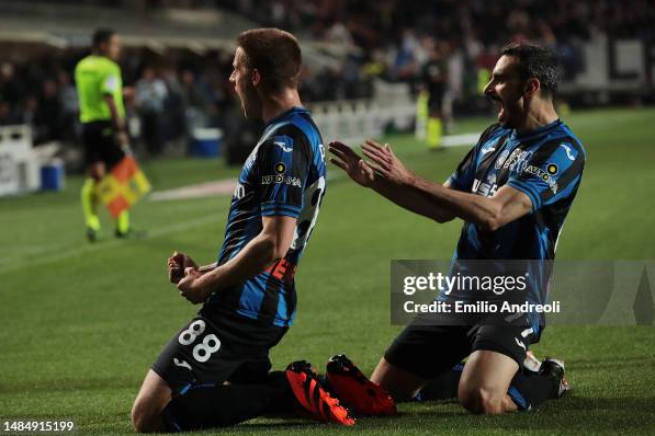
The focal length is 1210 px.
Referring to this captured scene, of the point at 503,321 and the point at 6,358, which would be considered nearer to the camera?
the point at 503,321

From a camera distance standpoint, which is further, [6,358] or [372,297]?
[372,297]

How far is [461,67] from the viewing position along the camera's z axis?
4080cm

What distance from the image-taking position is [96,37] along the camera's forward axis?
1407 cm

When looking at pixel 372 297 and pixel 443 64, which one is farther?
pixel 443 64

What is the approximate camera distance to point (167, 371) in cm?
542

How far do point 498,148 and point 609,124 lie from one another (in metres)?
25.6

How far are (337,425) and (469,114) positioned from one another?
35269 mm

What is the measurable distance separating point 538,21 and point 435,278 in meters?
36.9

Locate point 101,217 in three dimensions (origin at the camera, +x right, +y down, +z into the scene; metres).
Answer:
(-3.09, -0.01, 16.51)

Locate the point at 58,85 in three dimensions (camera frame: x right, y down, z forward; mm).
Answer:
(-5636, -2772, 25341)

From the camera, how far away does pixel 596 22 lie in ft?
145

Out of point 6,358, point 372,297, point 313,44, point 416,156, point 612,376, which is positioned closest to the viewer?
point 612,376

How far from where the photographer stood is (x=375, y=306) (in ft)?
30.2

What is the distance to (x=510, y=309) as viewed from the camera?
5.99 metres

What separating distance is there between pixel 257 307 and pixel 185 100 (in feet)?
81.1

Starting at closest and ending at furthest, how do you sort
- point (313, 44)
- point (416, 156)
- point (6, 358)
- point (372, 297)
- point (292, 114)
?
point (292, 114) → point (6, 358) → point (372, 297) → point (416, 156) → point (313, 44)

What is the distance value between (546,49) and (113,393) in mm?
3020

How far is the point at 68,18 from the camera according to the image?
3286cm

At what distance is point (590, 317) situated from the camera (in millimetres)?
8308

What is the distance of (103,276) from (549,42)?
2561cm

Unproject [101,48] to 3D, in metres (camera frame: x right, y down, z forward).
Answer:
(-2.62, -1.97, 14.03)

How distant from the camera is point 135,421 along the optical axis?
5502 millimetres
